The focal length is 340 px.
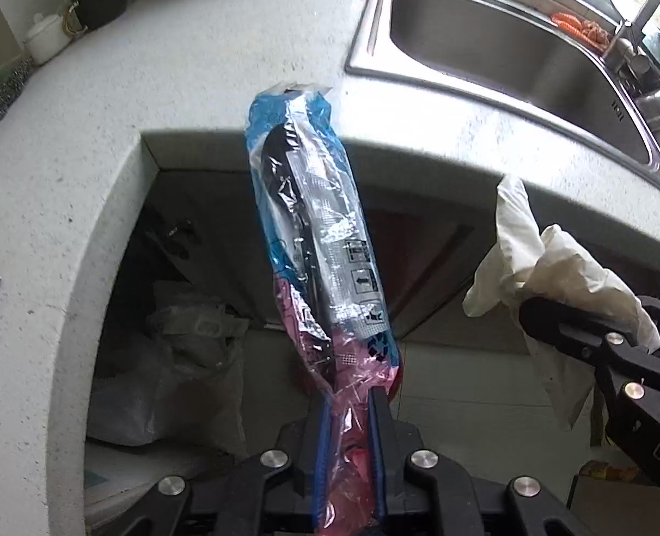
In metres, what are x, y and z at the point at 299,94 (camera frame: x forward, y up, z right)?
(0.134, 0.078, -0.014)

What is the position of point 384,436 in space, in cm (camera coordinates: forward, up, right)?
(7.5, -4.2, 1.4)

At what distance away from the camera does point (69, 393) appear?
161 millimetres

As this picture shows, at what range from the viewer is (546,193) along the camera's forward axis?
7.92 inches

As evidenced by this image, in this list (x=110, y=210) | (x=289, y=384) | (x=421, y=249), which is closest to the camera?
(x=110, y=210)

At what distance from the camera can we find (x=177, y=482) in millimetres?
57

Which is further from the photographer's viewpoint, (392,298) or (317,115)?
(392,298)

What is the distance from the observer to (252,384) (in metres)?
0.82

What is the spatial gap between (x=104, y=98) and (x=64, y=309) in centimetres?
21.0

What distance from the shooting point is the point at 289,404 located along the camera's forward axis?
804mm

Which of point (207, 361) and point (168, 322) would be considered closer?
point (168, 322)

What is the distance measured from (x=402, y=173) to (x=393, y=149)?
2.5 cm

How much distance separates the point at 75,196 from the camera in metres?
0.19

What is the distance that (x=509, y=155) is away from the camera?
19.9 centimetres

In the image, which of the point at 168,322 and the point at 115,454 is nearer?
the point at 115,454

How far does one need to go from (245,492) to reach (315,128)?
0.426 feet

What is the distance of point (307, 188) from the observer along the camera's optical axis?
4.71 inches

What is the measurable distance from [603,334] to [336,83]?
23.0 centimetres

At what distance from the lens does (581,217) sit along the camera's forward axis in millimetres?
210

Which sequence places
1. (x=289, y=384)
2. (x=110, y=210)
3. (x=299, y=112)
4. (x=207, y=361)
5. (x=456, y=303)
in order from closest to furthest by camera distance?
(x=299, y=112) < (x=110, y=210) < (x=456, y=303) < (x=207, y=361) < (x=289, y=384)

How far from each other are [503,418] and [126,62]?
1.12 m

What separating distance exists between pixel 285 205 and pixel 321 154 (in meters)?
0.03

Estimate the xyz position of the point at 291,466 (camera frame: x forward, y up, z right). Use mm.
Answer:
(67, -46, -10)
